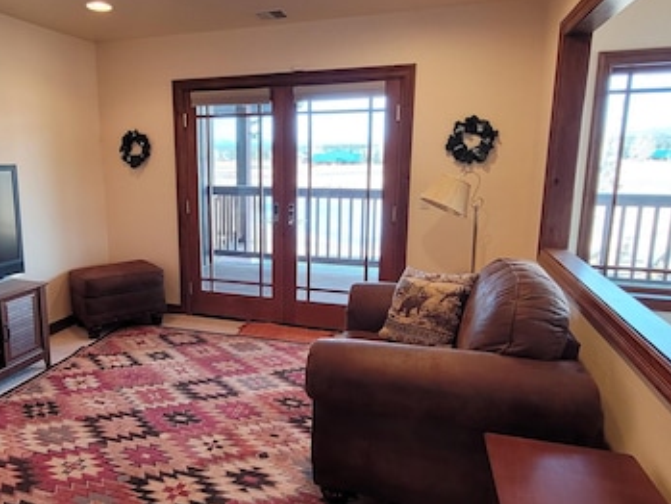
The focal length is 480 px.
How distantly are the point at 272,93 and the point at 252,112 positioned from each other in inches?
8.9

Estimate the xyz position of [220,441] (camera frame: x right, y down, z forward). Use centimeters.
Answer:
(-60, 95, 241)

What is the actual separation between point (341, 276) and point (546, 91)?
1949 millimetres

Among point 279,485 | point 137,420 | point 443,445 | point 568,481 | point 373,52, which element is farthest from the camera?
point 373,52

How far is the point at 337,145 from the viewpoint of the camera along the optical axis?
3843mm

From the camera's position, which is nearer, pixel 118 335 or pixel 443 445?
pixel 443 445

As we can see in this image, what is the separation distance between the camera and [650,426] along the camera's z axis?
1630 millimetres

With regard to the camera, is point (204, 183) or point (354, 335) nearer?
point (354, 335)

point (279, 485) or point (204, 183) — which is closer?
point (279, 485)

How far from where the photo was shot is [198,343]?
3.64 m

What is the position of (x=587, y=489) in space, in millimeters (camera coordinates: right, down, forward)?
(617, 601, 1390)

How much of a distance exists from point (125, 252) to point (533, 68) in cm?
359

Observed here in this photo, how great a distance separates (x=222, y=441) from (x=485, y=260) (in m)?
2.29

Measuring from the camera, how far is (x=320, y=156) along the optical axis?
3.88m

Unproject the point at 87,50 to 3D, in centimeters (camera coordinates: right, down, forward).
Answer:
(-216, -174, 382)

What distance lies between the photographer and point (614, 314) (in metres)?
1.95

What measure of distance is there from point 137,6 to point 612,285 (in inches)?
124

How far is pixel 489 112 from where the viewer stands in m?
3.58

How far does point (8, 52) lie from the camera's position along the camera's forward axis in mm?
3048

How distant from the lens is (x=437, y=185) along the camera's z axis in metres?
3.34

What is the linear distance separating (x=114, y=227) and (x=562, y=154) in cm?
358

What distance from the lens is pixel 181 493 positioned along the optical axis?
2.02 m

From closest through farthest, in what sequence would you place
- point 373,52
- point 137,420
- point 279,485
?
point 279,485 → point 137,420 → point 373,52
